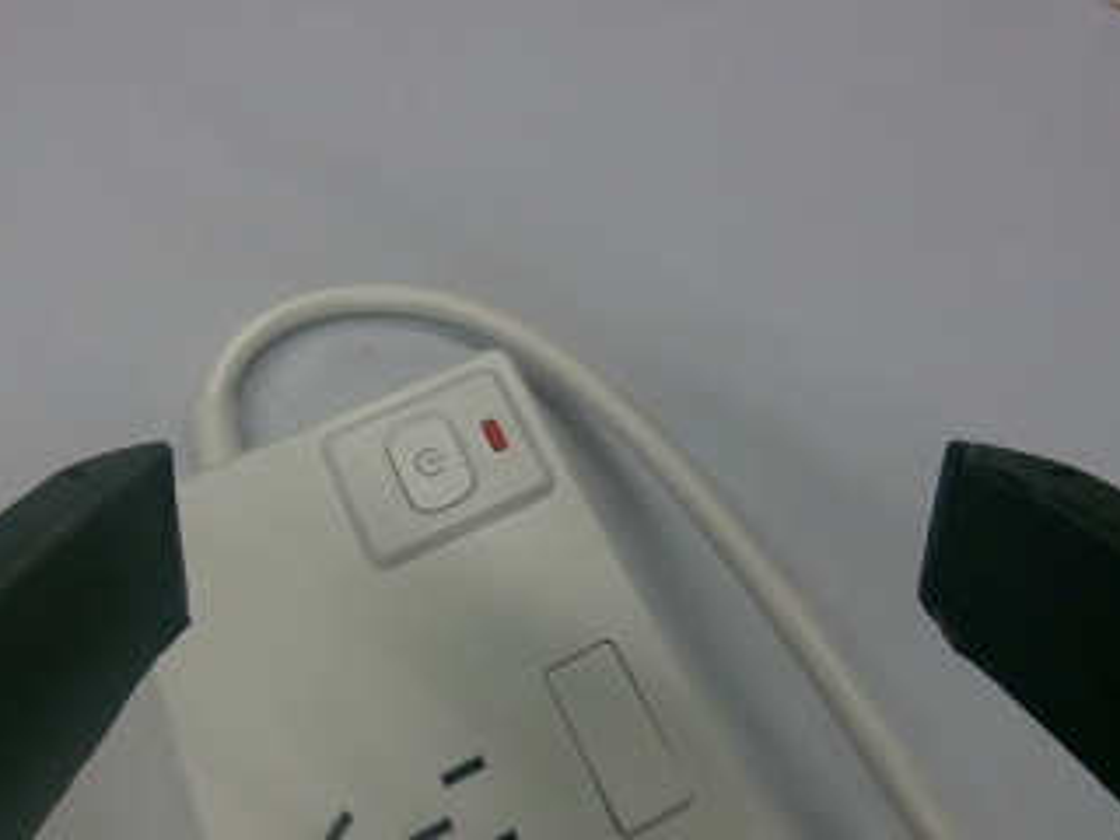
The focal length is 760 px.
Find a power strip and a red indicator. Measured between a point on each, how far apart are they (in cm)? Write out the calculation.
Power strip: at (425, 684), depth ≈ 13.0 cm
Red indicator: at (491, 425), depth ≈ 14.5 cm
Difference across the image ≈ 4.6 cm
Depth difference = 14.5 - 13.0 = 1.5 cm
Distance = sqrt(difference across the image^2 + depth difference^2) = sqrt(4.6^2 + 1.5^2) = 4.8 cm
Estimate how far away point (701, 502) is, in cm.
14.7
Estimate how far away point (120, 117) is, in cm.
20.9
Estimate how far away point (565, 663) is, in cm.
13.1
